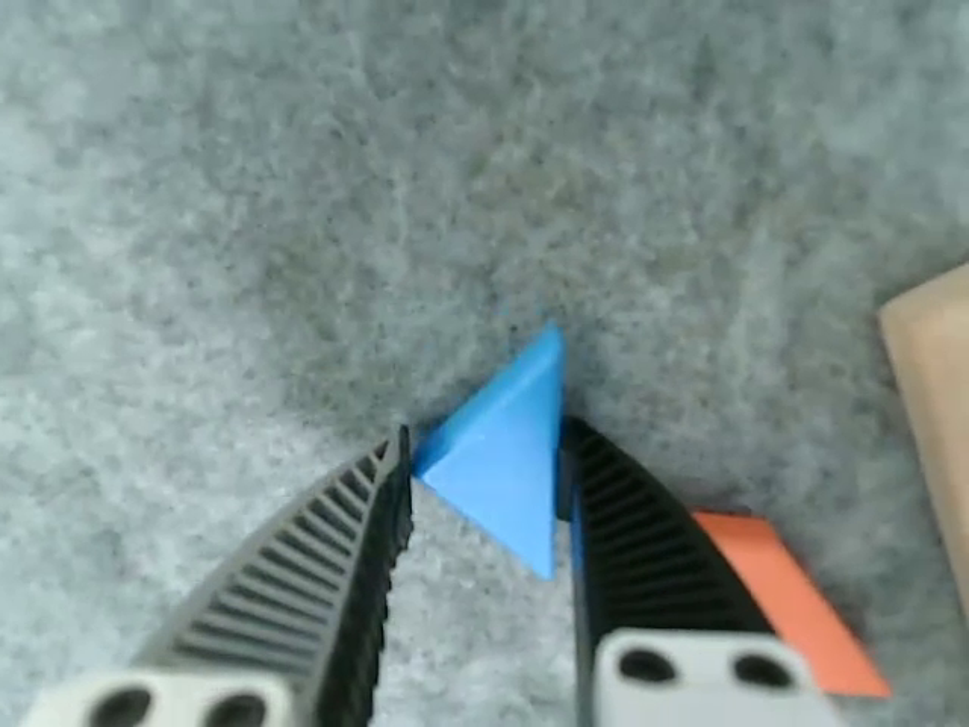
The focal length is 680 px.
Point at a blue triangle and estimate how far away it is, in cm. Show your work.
Pixel: (486, 461)
Endpoints: (421, 444), (554, 451)
Size in the image = √((554 - 421)² + (451 - 444)²) = 133 px
True size ≈ 2.3 cm
Depth = focal length · true size / size in the image = 680 · 2.3 / 133 = 11.8 cm
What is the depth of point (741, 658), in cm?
7.4
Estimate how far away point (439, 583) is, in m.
0.13
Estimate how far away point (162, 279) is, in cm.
10.7
